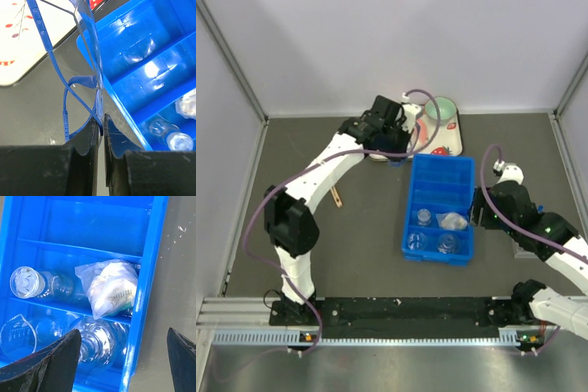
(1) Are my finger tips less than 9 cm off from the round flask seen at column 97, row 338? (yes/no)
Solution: no
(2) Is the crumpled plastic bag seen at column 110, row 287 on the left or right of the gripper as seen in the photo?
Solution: left
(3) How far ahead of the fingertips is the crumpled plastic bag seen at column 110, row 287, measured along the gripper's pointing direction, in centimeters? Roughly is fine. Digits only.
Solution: 11
